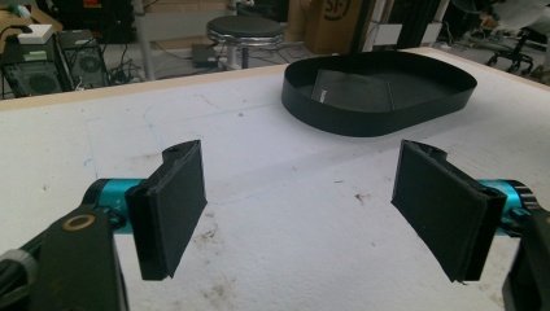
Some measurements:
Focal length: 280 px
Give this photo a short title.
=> Open gripper above a workshop table
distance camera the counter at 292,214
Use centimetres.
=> 20.5
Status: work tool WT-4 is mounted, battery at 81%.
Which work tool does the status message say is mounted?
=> The mounted work tool is WT-4.
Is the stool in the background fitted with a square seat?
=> No, the stool's seat is round.
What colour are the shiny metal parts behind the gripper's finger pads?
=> They are teal blue.
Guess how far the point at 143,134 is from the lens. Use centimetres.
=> 26.6
